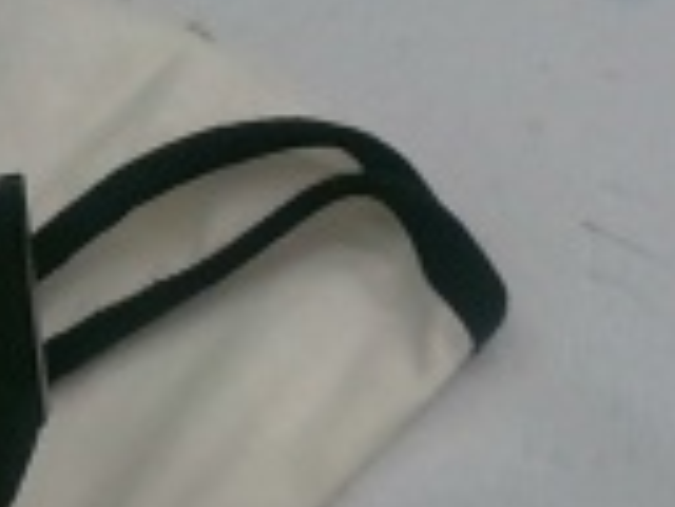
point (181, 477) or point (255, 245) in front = point (181, 477)
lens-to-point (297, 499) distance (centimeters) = 15.9
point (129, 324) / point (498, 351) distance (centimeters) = 5.7
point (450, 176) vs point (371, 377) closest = point (371, 377)
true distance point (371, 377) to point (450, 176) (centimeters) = 4.8
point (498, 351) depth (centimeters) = 17.8
